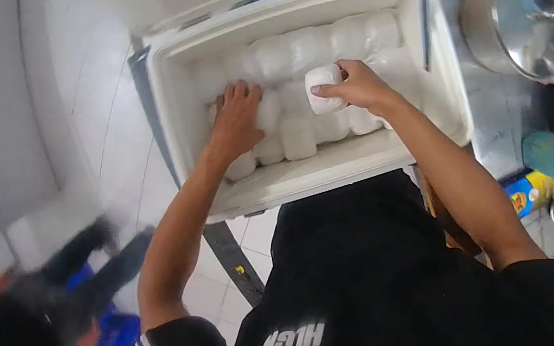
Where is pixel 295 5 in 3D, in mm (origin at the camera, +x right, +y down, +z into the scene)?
(20, -263, 427)

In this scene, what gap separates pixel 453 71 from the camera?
40.2 cm

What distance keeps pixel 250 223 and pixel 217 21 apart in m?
1.225

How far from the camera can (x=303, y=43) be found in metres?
0.533

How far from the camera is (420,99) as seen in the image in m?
0.532

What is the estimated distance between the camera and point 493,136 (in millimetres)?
527

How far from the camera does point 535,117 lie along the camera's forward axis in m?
0.513

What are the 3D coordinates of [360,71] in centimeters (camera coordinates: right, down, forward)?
(12.2, -15.3, 42.2)

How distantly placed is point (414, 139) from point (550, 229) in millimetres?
633

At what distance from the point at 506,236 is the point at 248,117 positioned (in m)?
0.430

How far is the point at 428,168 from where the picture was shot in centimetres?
37.3

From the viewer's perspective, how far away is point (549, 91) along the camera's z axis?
484 millimetres

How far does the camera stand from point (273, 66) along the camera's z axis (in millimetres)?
553

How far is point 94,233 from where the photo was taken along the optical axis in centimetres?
157.4

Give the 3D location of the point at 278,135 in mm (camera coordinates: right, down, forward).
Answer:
(2, -73, 595)
